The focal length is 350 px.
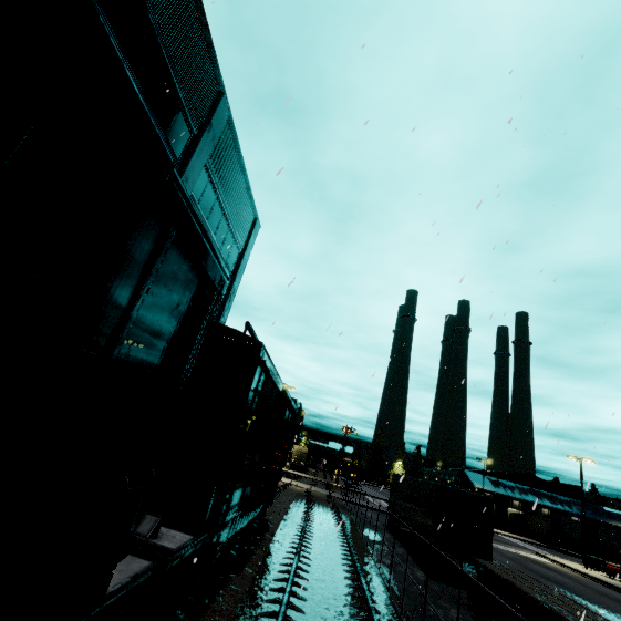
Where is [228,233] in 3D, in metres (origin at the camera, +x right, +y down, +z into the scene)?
(-4.20, -4.01, 17.85)

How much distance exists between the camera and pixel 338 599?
960 cm

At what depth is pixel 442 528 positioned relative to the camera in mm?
17288

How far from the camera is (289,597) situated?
8.63 metres

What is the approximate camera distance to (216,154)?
14.4m

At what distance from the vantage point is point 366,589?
1025 centimetres

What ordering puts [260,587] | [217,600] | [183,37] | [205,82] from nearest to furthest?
[217,600] < [260,587] < [183,37] < [205,82]

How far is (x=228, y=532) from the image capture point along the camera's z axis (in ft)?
29.3

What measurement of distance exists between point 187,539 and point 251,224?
17.4 m

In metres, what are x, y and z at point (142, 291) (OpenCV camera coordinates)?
(-1.34, -0.16, 2.78)

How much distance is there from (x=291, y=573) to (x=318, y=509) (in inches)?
642

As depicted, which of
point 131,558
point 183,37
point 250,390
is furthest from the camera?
point 183,37

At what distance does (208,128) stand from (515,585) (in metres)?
18.3

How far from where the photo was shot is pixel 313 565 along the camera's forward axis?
12.0 metres

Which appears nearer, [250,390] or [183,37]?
[250,390]

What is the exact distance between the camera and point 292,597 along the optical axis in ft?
29.1

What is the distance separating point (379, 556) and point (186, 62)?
21.9 meters

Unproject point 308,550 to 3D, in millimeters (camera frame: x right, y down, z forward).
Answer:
(-101, 8853, 13482)

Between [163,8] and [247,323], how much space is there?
9.35 meters

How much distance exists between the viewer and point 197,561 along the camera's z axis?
672cm

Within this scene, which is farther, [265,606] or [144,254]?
[265,606]

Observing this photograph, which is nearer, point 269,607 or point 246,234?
point 269,607

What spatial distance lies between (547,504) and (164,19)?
3164 inches
